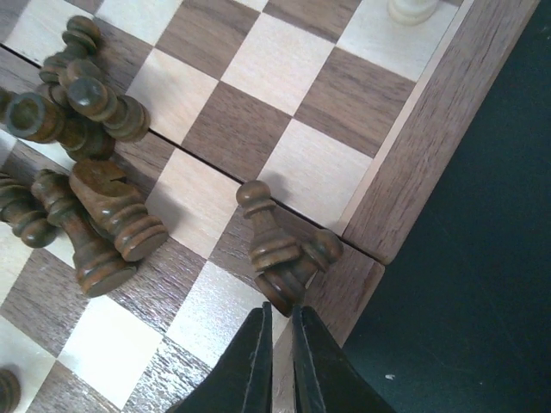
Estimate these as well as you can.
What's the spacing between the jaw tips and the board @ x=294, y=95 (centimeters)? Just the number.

7.6

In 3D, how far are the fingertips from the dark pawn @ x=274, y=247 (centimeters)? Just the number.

2.2

